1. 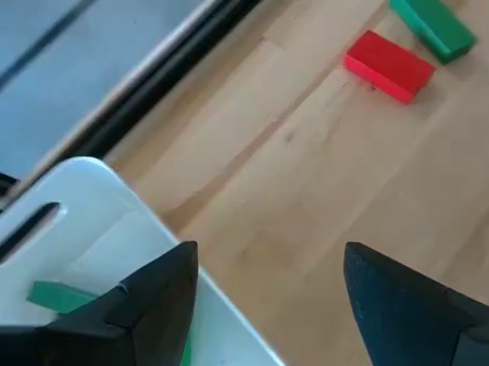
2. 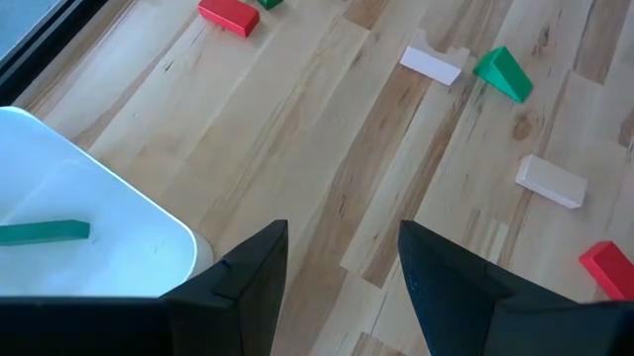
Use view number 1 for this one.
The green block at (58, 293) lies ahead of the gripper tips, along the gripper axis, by 0.104 meters.
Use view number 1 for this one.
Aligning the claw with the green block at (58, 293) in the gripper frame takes 0.137 meters left and 0.087 meters down.
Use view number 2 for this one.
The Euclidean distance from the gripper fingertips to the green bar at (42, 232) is 0.291 meters.
